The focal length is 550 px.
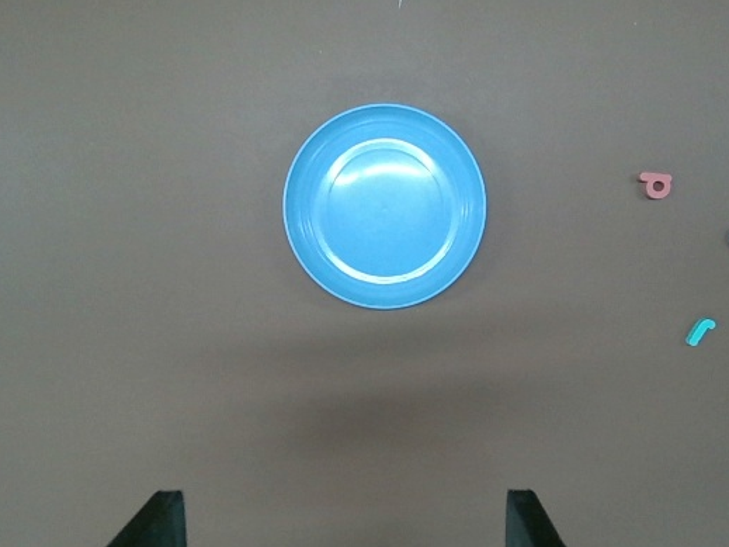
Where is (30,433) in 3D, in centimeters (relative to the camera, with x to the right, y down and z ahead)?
(-36.5, 17.5, 59.4)

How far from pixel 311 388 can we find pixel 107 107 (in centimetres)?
35.0

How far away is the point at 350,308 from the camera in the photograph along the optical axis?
0.566 m

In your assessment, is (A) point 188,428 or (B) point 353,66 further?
(A) point 188,428

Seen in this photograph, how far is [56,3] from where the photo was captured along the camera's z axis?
0.544 m

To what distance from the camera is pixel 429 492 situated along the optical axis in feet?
1.916

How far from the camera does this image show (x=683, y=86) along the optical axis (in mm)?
532

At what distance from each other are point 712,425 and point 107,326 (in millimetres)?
656

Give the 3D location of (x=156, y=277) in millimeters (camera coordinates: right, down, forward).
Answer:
(-215, 5, 570)

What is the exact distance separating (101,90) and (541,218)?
0.457 meters

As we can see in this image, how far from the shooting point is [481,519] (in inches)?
23.05

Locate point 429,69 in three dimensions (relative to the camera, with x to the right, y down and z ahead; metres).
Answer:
(0.064, -0.199, 0.539)

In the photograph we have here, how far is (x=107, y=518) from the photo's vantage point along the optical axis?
0.601 metres

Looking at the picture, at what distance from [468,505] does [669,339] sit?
27.9 centimetres

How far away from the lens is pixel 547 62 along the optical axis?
0.533 m

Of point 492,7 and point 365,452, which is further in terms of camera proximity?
point 365,452

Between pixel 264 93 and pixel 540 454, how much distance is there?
0.473 metres

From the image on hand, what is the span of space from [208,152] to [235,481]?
1.152 ft

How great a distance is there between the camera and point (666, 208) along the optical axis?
1.788ft

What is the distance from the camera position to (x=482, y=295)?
0.560 metres
